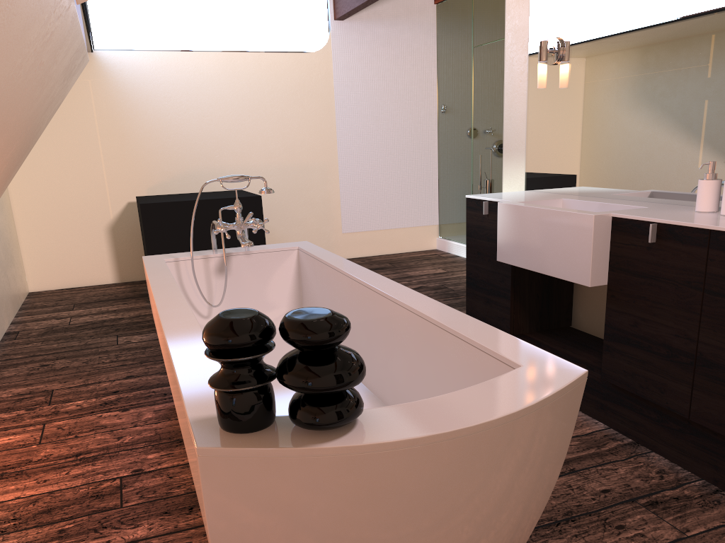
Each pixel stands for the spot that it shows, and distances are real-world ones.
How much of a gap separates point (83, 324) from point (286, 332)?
3.67 m

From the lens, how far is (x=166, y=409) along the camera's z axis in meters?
2.82

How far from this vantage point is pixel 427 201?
6452 mm

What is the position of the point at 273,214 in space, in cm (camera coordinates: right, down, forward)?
(-84, -77, 591)

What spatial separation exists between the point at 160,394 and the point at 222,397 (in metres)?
2.08

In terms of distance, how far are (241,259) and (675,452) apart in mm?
1963

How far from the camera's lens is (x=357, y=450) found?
1.03 meters

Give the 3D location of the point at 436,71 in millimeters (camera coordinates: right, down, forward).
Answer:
(730, -2221, 6190)

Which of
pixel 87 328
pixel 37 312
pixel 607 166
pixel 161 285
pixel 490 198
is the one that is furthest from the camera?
pixel 37 312

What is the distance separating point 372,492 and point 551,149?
2444 mm

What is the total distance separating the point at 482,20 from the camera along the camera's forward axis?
17.6 feet

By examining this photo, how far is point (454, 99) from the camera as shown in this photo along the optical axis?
19.5 feet

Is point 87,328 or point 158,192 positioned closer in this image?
point 87,328

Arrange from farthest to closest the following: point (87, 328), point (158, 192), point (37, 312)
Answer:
point (158, 192) → point (37, 312) → point (87, 328)

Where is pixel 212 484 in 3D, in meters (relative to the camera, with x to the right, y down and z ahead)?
(-0.26, 0.32, 1.08)

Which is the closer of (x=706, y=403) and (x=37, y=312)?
(x=706, y=403)

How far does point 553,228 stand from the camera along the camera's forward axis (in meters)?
2.45

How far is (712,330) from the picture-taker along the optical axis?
193cm

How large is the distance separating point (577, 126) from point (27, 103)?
7.42 ft

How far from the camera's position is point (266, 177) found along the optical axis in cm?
581

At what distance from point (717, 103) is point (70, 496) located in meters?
2.64

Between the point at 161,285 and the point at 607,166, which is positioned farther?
the point at 607,166

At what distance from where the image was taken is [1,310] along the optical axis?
13.5 ft
